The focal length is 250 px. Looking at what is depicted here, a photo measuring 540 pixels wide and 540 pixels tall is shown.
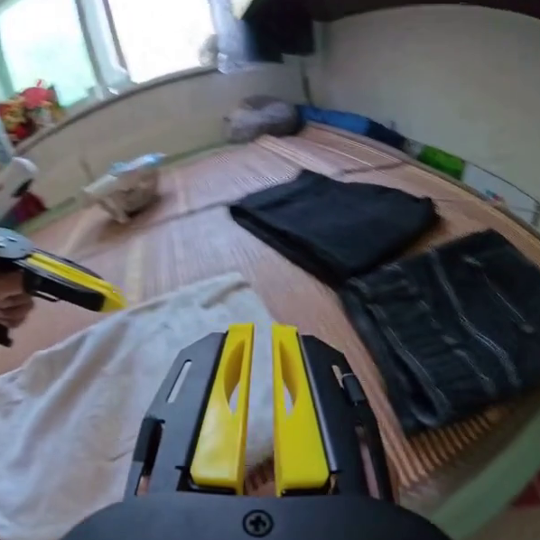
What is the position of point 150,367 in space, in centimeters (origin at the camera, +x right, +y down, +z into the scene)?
(-18.6, 14.2, 34.2)

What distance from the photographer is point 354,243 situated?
1.625ft

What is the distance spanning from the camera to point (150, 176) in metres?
0.977

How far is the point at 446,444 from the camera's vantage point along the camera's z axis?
234 mm

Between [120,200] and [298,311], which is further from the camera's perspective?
[120,200]

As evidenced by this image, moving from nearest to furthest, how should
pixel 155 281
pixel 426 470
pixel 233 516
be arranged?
pixel 233 516
pixel 426 470
pixel 155 281

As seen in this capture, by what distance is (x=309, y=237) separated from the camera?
50.9cm

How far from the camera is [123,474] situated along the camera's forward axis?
8.80 inches

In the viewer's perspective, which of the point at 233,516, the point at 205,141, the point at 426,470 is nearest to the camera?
the point at 233,516

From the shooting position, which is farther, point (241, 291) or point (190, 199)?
point (190, 199)

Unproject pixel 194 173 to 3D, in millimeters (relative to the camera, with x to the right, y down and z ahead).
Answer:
(-377, -503, 1247)

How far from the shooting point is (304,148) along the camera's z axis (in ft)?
4.040

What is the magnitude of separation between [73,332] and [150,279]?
232mm

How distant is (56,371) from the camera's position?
0.366m

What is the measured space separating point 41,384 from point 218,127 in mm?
1972

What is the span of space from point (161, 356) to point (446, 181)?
3.486 feet

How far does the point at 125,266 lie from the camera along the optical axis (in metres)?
0.655

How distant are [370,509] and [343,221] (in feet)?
1.879

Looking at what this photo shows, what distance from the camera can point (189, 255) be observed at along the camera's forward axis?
0.630 metres

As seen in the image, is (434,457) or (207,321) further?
(207,321)

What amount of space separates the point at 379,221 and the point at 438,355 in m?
0.354

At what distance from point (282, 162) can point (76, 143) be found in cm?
163.8

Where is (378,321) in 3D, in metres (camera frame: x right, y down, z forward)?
(0.156, 0.068, 0.339)
